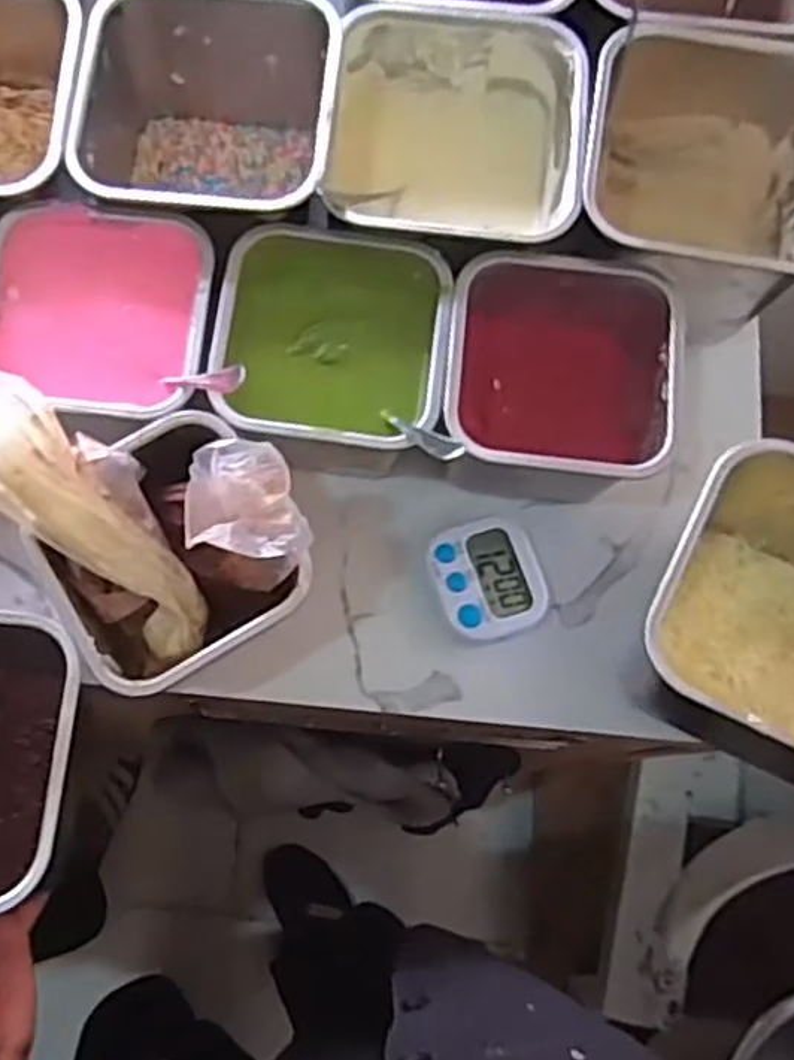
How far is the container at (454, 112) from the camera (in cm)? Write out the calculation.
Endpoints: (330, 125), (584, 125)
Real size ≈ 14.7 cm
Size in the image = 584 − 330 = 254 px
Focal length ≈ 960 px
Distance = focal length × real size ÷ size in the image = 960 × 14.7 ÷ 254 = 55.6 cm
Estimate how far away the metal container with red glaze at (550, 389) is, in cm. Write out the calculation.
Endpoints: (564, 256), (564, 495)
Real size ≈ 13.4 cm
Size in the image = 495 − 256 = 239 px
Distance = focal length × real size ÷ size in the image = 960 × 13.4 ÷ 239 = 53.8 cm
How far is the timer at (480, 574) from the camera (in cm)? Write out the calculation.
Endpoints: (466, 525), (505, 640)
Real size ≈ 6.9 cm
Size in the image = √((505 − 466)² + (640 − 525)²) = 121 px
Distance = focal length × real size ÷ size in the image = 960 × 6.9 ÷ 121 = 54.7 cm
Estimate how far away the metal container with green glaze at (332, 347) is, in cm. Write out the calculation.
Endpoints: (210, 346), (448, 346)
Real size ≈ 13.1 cm
Size in the image = 448 − 210 = 238 px
Distance = focal length × real size ÷ size in the image = 960 × 13.1 ÷ 238 = 52.8 cm
